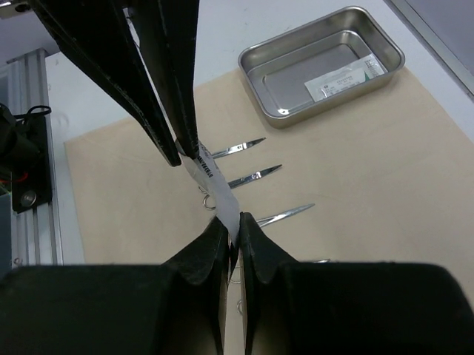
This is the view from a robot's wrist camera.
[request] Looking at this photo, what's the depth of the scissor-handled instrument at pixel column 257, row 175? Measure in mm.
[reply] 457 millimetres.
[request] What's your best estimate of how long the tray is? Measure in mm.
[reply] 239 millimetres.
